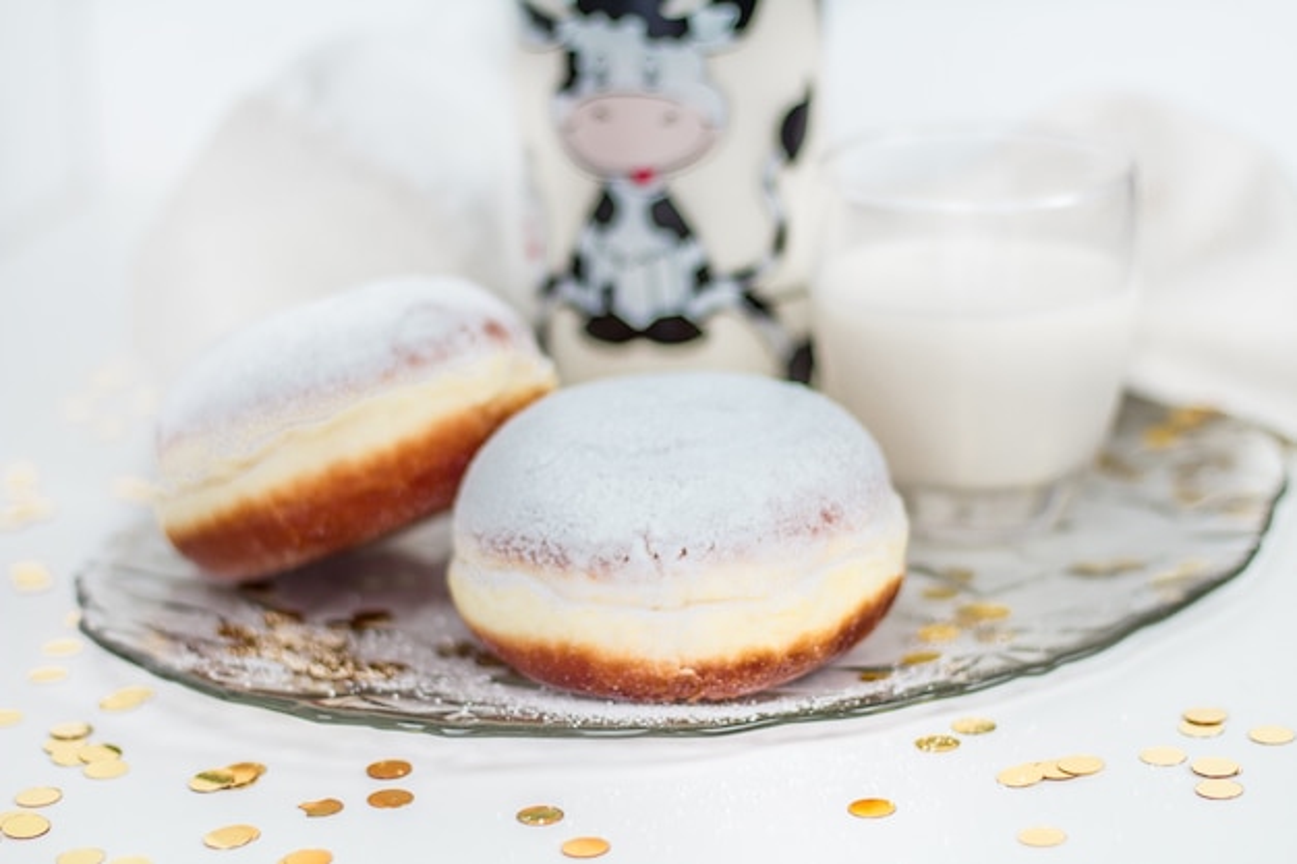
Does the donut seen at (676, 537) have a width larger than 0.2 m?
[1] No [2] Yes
[1]

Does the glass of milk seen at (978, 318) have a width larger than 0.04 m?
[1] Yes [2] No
[1]

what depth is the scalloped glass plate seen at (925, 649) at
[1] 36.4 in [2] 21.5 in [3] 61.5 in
[2]

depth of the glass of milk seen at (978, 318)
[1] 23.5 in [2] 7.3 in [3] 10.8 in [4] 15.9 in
[1]

